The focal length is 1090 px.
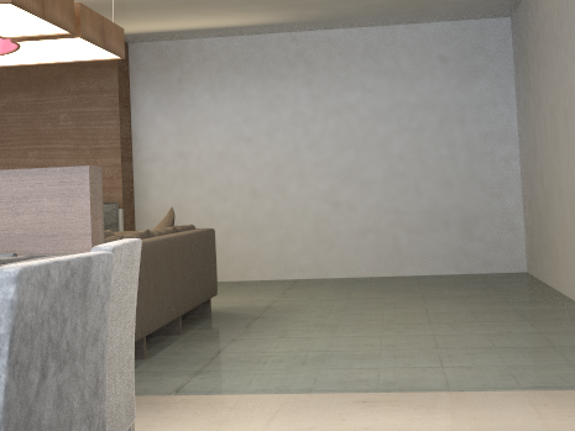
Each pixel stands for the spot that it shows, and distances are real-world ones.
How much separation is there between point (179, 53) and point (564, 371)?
6.94 metres

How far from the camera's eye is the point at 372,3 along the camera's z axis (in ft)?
31.5

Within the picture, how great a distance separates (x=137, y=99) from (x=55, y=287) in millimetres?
9895

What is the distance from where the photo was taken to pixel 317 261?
1107 cm

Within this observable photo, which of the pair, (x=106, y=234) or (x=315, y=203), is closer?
(x=106, y=234)

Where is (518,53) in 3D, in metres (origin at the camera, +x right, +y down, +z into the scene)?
(2.17, -1.53, 10.38)

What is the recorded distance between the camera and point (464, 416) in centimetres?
414

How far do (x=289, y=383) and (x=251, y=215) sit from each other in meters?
6.21

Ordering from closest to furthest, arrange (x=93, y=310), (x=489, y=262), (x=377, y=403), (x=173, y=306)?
(x=93, y=310) → (x=377, y=403) → (x=173, y=306) → (x=489, y=262)

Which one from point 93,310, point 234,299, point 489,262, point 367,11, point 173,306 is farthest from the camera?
point 489,262

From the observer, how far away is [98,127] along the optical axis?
1075 cm

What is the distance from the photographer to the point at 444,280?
10.2 meters

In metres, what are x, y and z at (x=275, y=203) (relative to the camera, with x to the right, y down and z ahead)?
(-0.13, -0.13, 11.10)

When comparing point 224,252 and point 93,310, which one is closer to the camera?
point 93,310

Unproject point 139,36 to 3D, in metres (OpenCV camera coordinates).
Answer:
(-1.48, -1.79, 10.77)

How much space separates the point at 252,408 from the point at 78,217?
1140 millimetres

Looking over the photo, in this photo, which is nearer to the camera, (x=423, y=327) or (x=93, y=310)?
(x=93, y=310)

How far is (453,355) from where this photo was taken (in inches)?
223

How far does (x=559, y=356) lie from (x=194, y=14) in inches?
208

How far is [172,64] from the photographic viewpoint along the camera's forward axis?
11173mm

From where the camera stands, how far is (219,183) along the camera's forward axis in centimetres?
1115

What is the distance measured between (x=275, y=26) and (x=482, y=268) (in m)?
3.12

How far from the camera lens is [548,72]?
8564mm
